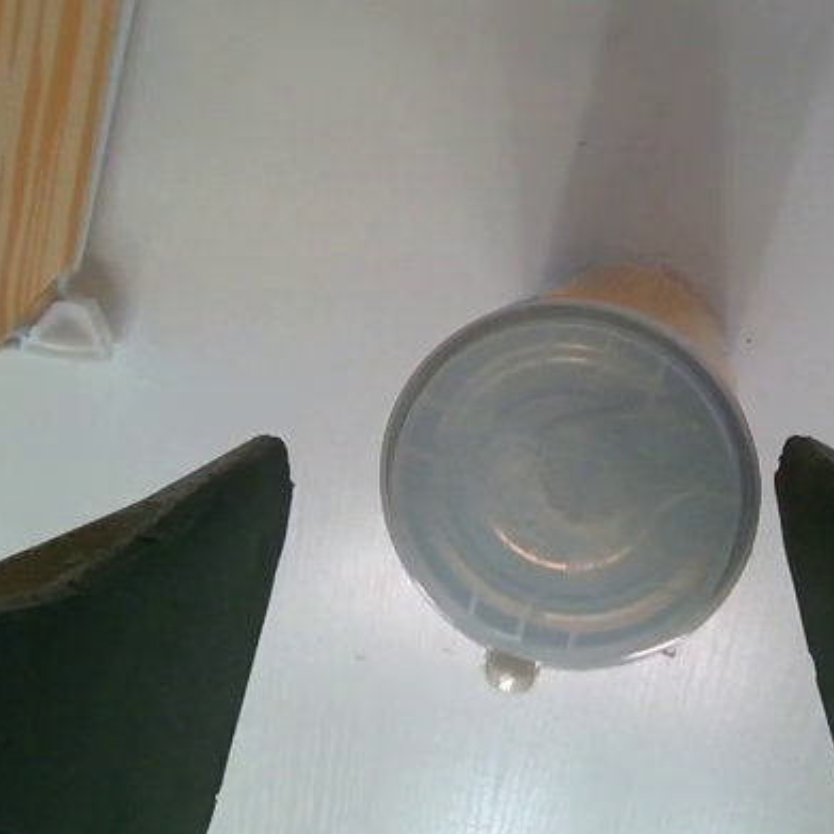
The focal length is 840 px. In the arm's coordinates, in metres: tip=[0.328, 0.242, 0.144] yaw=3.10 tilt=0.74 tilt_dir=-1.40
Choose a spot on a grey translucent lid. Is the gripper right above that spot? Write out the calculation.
Grey translucent lid: at (570, 463)
Going straight down, the gripper lands at: (531, 452)
Error right in the image ~ 0.008 m
Error up in the image ~ 0.001 m
Image right, in the arm's axes = (cos(yaw), sin(yaw)) = (cos(3.10), sin(3.10)) = (-0.999, 0.042)
Image up, in the arm's axes = (-sin(yaw), cos(yaw)) = (-0.042, -0.999)
Move = error right * image right + error up * image up = 0.008 * (-0.999, 0.042) + 0.001 * (-0.042, -0.999) = (-0.008, -0.001) m
Goal = tip + move = (0.328, 0.242) + (-0.008, -0.001) = (0.320, 0.241) m
Length of the move = sqrt((-0.008)**2 + (-0.001)**2) = 0.008 m
Lined up (within 0.02 m)? 0.008 < 0.02, so yes
